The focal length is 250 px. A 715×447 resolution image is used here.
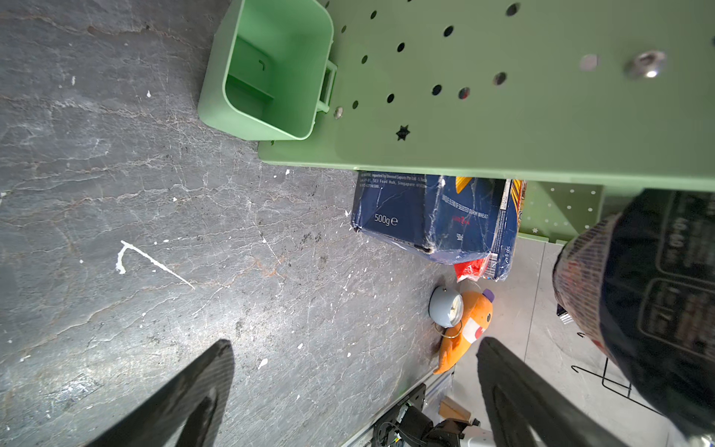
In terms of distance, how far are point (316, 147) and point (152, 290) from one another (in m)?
0.183

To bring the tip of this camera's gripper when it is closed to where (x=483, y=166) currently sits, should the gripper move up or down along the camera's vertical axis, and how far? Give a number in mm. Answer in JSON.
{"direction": "up", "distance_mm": 70}

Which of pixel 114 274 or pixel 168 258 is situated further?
pixel 168 258

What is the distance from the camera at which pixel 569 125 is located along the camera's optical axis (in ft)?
0.305

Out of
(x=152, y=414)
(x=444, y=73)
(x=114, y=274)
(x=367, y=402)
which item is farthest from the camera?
(x=367, y=402)

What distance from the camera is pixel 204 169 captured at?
0.231m

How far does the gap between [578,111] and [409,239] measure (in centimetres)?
9.8

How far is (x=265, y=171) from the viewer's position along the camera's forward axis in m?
0.273

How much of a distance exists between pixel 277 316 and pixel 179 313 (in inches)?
4.17

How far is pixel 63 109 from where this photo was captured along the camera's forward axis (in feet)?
0.549

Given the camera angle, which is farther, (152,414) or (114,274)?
(114,274)

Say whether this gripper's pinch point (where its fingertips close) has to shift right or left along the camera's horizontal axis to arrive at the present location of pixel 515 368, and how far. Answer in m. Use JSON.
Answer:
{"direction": "right", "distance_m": 0.048}

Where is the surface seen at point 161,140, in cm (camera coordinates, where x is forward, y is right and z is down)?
(20.6, -16.1, -5.5)

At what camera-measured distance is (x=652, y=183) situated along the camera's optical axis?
3.14 inches

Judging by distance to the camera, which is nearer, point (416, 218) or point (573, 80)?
point (573, 80)

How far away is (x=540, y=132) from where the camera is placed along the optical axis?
3.89 inches

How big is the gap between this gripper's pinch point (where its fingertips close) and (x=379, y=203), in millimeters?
100

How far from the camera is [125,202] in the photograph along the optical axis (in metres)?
0.195

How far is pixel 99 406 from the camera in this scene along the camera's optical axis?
0.658ft

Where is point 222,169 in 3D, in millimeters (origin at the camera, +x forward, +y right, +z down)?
(242, -130, -39)

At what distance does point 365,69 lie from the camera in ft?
0.559

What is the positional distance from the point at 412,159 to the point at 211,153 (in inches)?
7.65

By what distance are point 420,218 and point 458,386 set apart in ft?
2.905

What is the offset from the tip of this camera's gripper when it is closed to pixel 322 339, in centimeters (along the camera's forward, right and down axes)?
(27.1, -5.0, 12.2)

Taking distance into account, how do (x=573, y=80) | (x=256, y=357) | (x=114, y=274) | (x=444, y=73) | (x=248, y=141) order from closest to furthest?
(x=573, y=80)
(x=444, y=73)
(x=114, y=274)
(x=248, y=141)
(x=256, y=357)

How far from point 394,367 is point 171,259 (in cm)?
47.6

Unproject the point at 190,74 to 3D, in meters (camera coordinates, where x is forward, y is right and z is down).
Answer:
(0.214, -0.143, -0.110)
